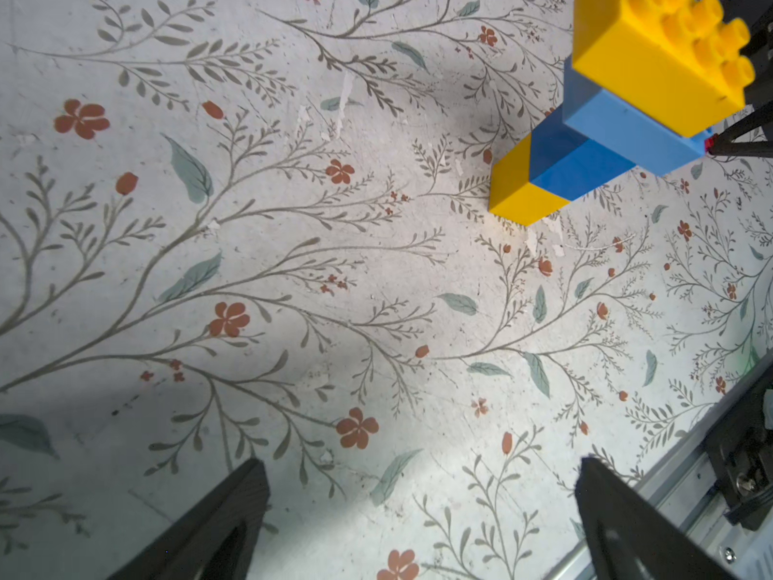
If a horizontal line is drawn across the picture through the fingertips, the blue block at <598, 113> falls above it.
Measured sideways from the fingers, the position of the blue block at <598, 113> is 0.072 m right.
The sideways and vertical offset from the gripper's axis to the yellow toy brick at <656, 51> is 0.076 m right and 0.105 m up.
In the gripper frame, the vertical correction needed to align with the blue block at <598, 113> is 0.088 m up.
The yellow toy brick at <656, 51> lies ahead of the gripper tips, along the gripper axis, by 0.063 m.
